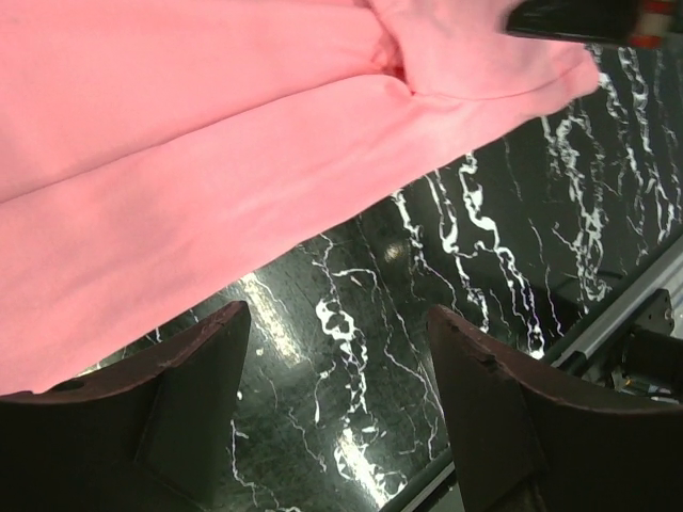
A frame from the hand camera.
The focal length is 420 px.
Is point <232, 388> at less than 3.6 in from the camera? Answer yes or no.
no
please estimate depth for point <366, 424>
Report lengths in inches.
13.9
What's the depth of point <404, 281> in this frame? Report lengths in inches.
13.9
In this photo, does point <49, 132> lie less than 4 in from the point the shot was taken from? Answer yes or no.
no
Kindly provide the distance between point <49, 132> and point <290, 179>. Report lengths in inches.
5.6
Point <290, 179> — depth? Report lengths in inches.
11.4
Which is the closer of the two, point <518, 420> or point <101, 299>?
point <518, 420>
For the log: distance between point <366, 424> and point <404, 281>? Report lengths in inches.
4.9
